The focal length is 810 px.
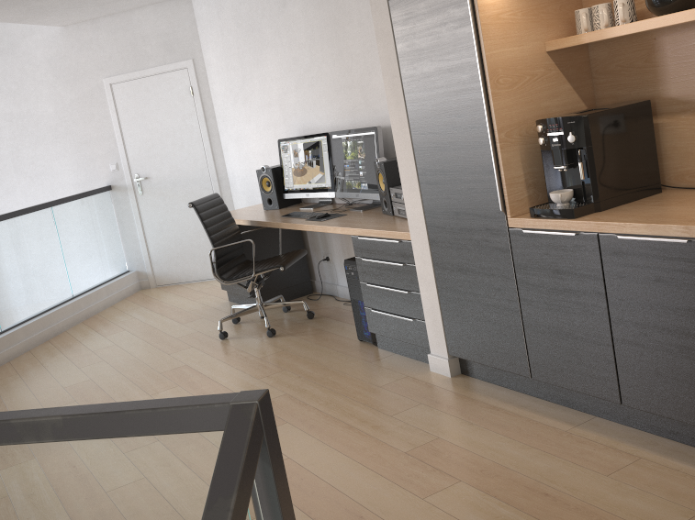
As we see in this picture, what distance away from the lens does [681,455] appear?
3.00m

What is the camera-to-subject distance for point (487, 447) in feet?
11.0

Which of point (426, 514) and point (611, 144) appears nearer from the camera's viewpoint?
point (426, 514)

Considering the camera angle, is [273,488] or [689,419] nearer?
[273,488]

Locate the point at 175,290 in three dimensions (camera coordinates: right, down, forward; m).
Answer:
(-1.67, 0.29, 7.87)

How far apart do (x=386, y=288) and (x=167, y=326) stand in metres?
2.53

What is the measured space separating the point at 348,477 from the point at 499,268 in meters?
1.13

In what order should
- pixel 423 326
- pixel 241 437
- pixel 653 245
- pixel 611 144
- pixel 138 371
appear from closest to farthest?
pixel 241 437 < pixel 653 245 < pixel 611 144 < pixel 423 326 < pixel 138 371

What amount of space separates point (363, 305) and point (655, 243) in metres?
2.27

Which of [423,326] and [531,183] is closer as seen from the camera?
[531,183]

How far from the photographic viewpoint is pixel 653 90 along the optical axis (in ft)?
11.3

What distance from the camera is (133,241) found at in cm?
815

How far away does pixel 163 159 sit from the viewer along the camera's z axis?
7.86 metres

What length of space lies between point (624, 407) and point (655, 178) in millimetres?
950

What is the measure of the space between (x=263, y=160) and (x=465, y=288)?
11.3 feet

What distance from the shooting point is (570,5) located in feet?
11.8

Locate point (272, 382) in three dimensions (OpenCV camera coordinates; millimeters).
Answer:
(-426, 693, 4609)

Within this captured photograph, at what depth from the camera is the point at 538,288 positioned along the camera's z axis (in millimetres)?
3465

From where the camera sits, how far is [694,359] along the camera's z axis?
9.42 ft

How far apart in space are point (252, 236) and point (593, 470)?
12.6 ft

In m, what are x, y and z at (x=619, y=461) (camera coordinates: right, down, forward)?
(0.99, 0.74, 3.03)

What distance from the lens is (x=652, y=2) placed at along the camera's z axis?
3044 mm

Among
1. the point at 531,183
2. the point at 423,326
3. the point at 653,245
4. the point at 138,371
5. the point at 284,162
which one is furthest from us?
the point at 284,162
